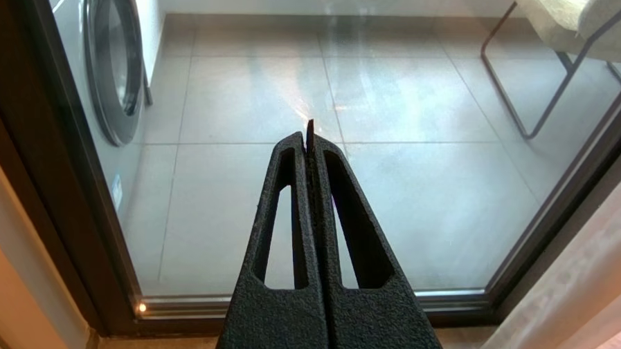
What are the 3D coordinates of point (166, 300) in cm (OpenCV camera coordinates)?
(-33.7, 29.5, 102.2)

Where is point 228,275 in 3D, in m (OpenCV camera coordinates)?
(-0.185, 0.225, 0.989)

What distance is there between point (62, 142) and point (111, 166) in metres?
0.131

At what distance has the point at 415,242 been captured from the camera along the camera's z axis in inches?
36.67

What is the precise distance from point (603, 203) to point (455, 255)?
0.928 ft

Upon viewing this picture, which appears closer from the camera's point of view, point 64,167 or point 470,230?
point 64,167

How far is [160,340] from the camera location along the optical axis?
1.060 m

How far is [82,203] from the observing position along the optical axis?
2.229ft

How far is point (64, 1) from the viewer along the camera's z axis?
1.687 ft

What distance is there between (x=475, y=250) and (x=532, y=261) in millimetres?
119

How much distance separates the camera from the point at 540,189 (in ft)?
2.757

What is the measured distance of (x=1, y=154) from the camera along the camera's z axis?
0.591 m

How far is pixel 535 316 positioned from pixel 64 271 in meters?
0.880

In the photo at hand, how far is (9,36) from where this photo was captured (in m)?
0.480

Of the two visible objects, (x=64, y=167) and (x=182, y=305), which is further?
(x=182, y=305)

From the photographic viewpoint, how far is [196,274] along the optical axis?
98.0cm
